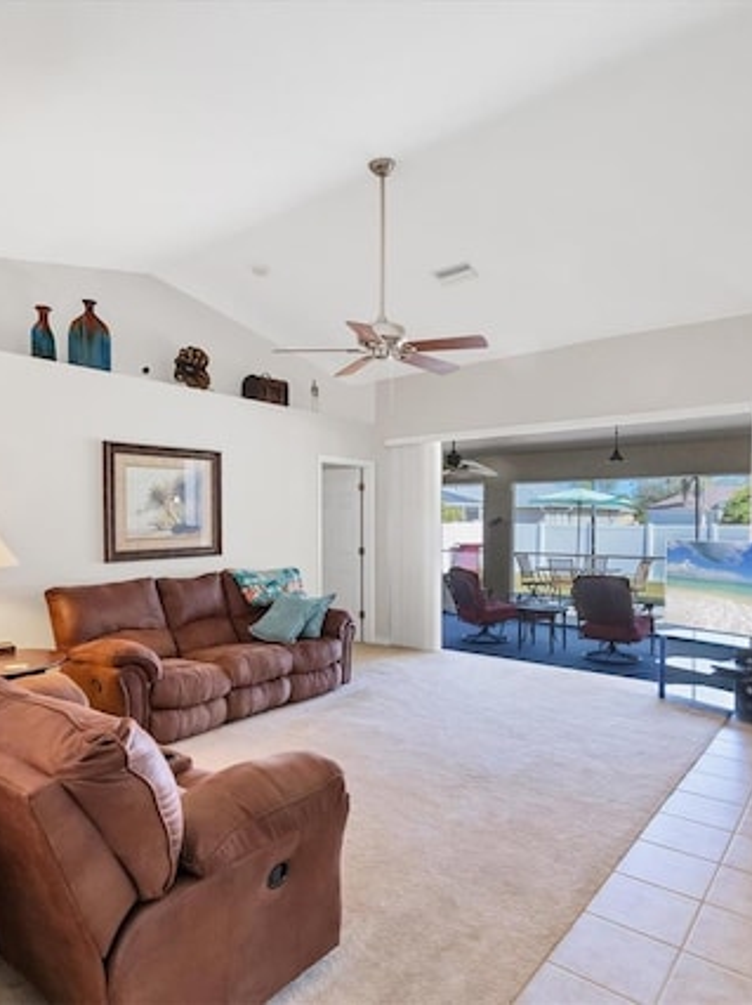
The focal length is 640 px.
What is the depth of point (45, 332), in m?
4.332
